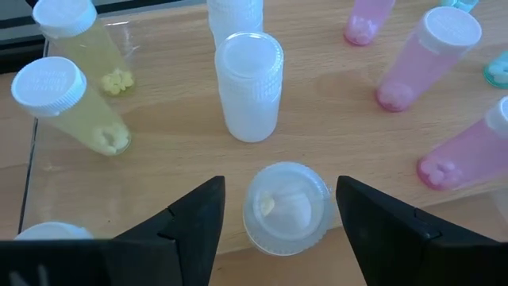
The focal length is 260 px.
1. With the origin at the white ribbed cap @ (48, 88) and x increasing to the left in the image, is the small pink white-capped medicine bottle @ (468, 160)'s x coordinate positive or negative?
Negative.
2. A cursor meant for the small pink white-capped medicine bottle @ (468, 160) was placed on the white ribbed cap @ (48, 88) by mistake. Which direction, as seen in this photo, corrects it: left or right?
Right.
